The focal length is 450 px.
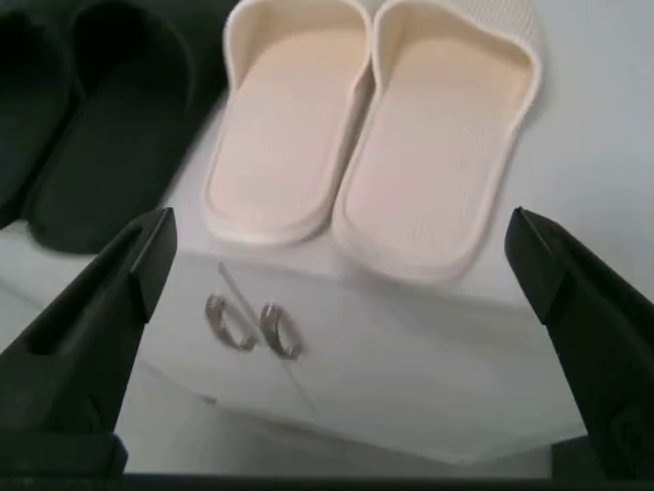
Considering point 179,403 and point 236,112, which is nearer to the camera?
point 236,112

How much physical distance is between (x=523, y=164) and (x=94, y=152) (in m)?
0.264

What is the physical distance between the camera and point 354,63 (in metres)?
0.306

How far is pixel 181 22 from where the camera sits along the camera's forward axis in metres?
0.281

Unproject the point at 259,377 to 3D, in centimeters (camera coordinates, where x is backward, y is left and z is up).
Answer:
(-58.0, 9.0, -17.3)

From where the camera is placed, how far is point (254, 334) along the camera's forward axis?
0.415m

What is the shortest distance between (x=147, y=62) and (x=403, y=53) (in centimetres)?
18.0

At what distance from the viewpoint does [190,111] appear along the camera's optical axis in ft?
0.958

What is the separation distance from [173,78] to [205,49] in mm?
29

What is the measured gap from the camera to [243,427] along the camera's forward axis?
0.988 metres

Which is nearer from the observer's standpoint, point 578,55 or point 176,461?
point 578,55

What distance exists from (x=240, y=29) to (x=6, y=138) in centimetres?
17.5

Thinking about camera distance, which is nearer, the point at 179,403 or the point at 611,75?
the point at 611,75

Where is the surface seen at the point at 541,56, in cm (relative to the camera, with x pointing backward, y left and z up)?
(-29.5, -14.2, 12.5)

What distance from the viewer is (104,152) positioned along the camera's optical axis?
0.277 m

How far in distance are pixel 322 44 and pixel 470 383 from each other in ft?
0.993

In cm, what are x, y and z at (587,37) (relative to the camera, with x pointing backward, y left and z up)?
(-30.5, -17.8, 14.3)

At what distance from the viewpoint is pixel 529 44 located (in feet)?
0.972

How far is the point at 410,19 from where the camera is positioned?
1.014 feet

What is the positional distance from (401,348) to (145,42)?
296 mm

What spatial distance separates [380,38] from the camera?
0.302 metres
